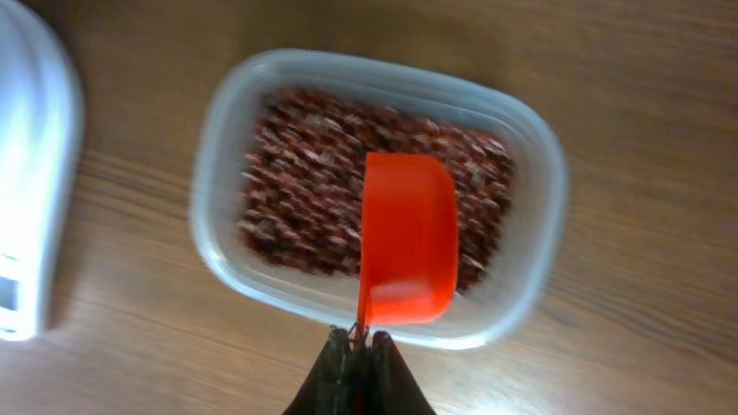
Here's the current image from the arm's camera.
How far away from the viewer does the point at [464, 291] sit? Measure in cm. About 20.0 cm
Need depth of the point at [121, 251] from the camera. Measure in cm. About 26.6 cm
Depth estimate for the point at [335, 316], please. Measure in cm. About 17.9 cm
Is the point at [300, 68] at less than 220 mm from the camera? Yes
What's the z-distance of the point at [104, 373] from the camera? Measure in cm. About 27.2 cm
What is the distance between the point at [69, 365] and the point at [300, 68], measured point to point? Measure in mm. About 274 mm
